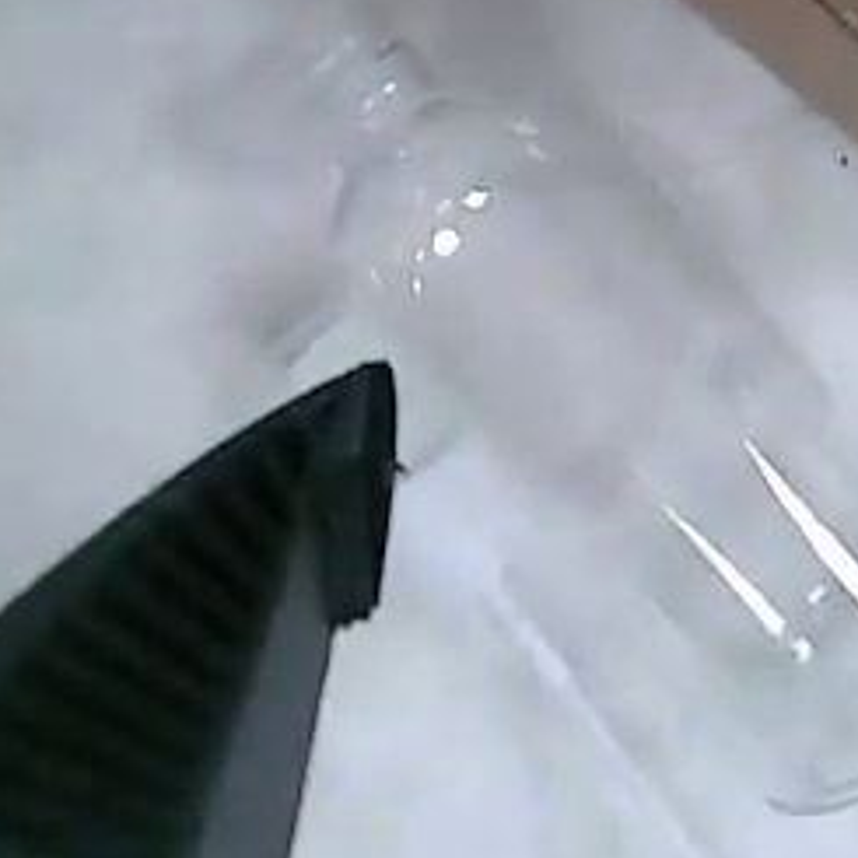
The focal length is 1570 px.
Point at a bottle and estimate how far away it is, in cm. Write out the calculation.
Position in the image: (712, 586)
Endpoints: (394, 44), (850, 804)
Apparent size = sqrt((850 - 394)**2 + (804 - 44)**2) = 886 px
Actual size ~ 12.3 cm
Depth = focal length * actual size / apparent size = 1570 * 12.3 / 886 = 21.8 cm
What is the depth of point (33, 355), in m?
0.220
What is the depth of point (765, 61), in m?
0.217
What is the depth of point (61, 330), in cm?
22.0
